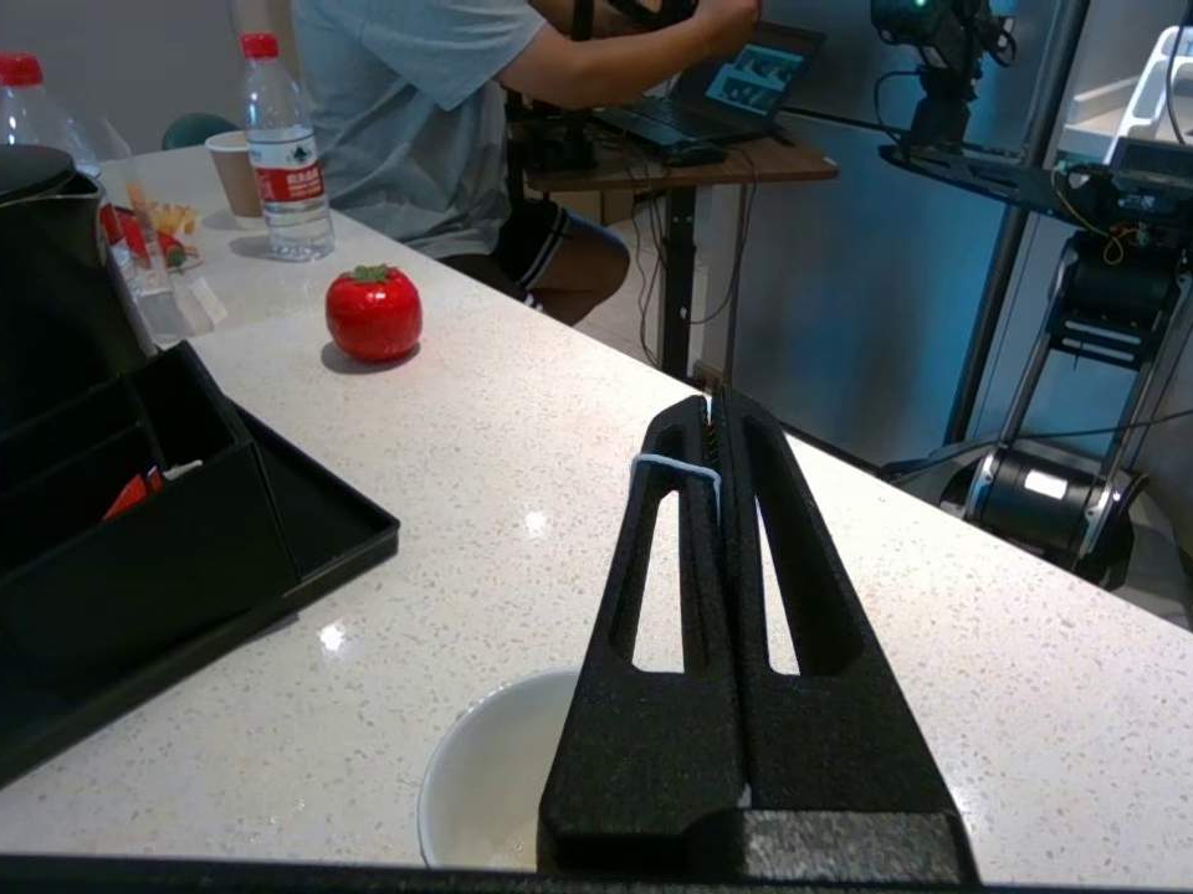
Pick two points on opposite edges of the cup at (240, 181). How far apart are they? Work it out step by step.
Physical size ≈ 9.3 cm
Edges: (222, 134), (254, 216)
Size in pixels = √((254 - 222)² + (216 - 134)²) = 88 px
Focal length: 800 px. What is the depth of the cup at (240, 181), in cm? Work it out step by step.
Depth = focal length × physical size / size in pixels = 800 × 9.3 / 88 = 84.5 cm
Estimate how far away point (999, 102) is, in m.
1.363
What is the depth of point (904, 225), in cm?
156.3
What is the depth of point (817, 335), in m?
1.824
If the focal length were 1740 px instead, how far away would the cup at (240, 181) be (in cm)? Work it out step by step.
Depth = focal length × physical size / size in pixels = 1740 × 9.3 / 88 = 183.9 cm
